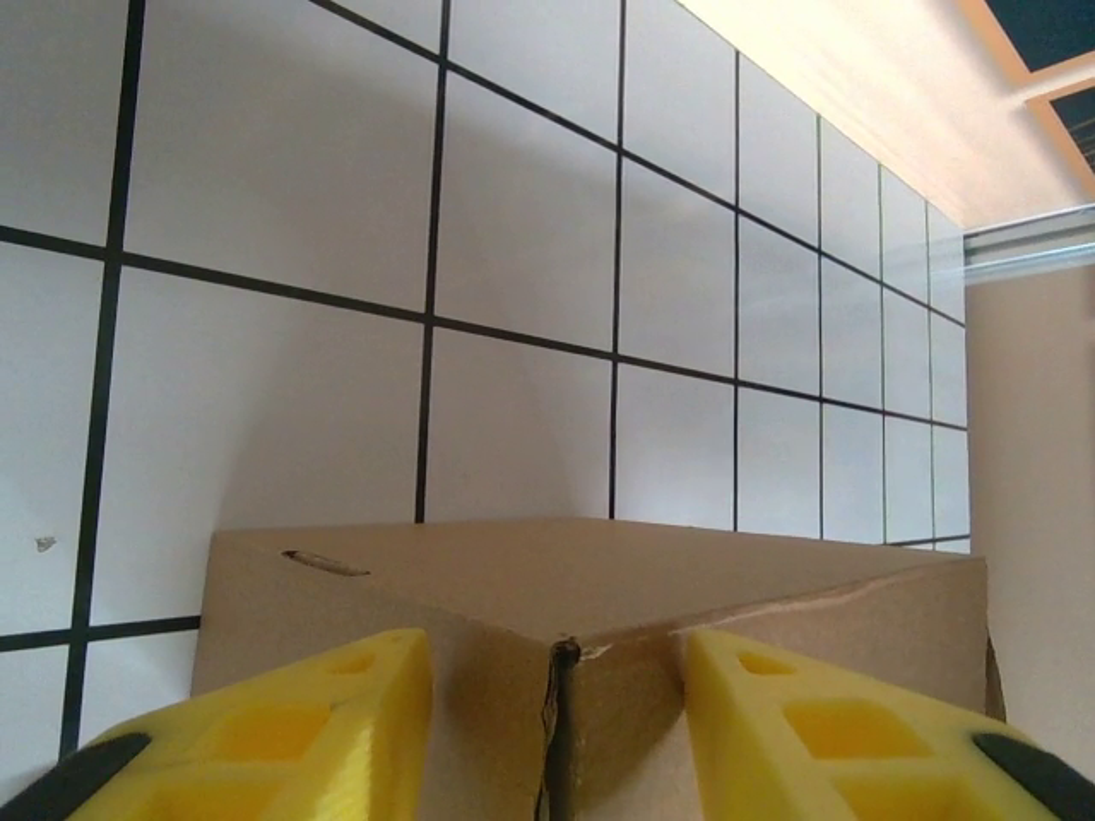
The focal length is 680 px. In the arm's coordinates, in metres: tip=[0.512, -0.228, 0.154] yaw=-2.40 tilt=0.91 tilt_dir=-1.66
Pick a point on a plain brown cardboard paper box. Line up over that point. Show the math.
Plain brown cardboard paper box: at (556, 623)
Where the gripper would land: (554, 660)
Error right in the image ≈ -0.002 m
Error up in the image ≈ 0.006 m
Image right, in the arm's axes = (cos(yaw), sin(yaw)) = (cos(-2.40), sin(-2.40)) = (-0.737, -0.675)
Image up, in the arm's axes = (-sin(yaw), cos(yaw)) = (0.675, -0.737)
Move = error right · image right + error up · image up = -0.002 · (-0.737, -0.675) + 0.006 · (0.675, -0.737) = (0.006, -0.003) m
Goal = tip + move = (0.512, -0.228) + (0.006, -0.003) = (0.518, -0.231) m
Length of the move = √(0.006² + (-0.003)²) = 0.007 m
Already lined up (within 0.02 m)? 0.007 < 0.02, so yes
